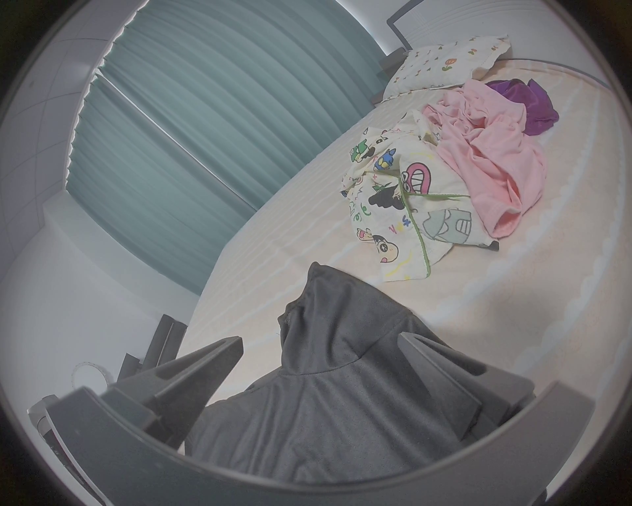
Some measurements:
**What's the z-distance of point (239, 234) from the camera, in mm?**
1118 mm

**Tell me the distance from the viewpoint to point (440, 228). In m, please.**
0.145 m

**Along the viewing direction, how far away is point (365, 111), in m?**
1.107 m

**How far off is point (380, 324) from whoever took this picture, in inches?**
5.9 in

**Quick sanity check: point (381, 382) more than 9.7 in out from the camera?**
no

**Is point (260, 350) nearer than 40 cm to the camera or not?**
yes

